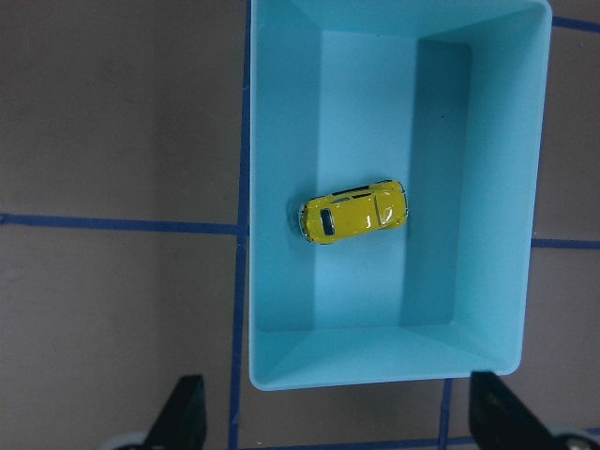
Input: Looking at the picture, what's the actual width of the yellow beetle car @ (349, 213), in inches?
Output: 2 in.
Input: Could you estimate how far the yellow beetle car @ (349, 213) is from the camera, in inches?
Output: 16 in.
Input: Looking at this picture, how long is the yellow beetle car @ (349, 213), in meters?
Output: 0.10 m.
